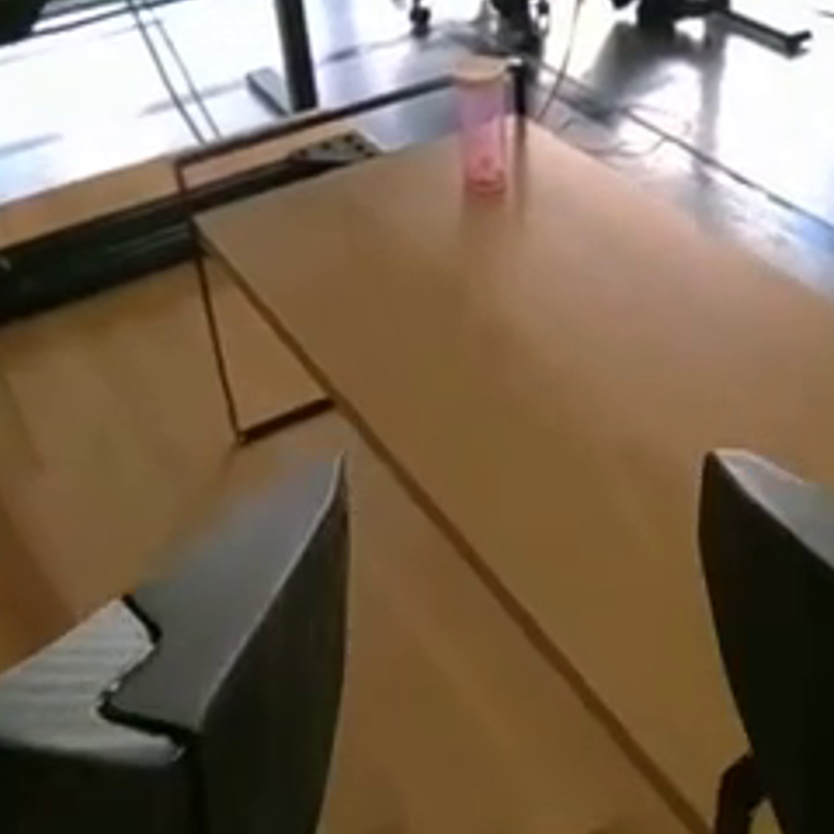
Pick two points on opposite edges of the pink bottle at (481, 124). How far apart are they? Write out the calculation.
Physical span ≈ 7.0 cm
Opposite edges: (481, 57), (481, 192)
Apparent span = 192 − 57 = 135 px
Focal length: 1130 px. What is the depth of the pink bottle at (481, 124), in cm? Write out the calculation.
Depth = focal length × physical span ÷ apparent span = 1130 × 7.0 ÷ 135 = 58.6 cm
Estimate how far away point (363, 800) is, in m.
0.46
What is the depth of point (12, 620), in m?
0.55
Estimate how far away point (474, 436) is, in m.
0.42
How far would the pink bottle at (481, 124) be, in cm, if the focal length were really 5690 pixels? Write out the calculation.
Depth = focal length × physical span ÷ apparent span = 5690 × 7.0 ÷ 135 = 295.0 cm
